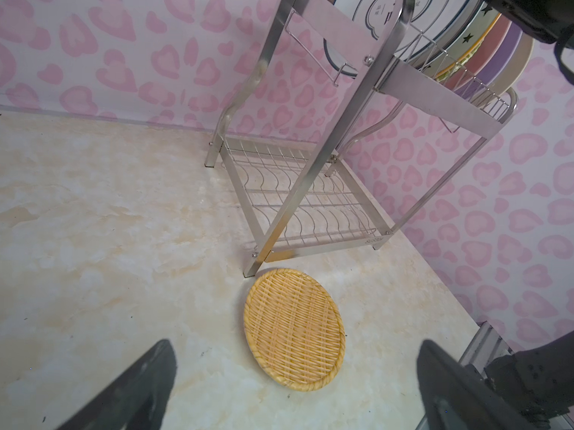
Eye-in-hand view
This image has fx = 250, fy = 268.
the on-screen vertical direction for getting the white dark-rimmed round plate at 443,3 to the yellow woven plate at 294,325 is down
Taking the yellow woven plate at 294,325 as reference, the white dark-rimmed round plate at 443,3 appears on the right side in the photo.
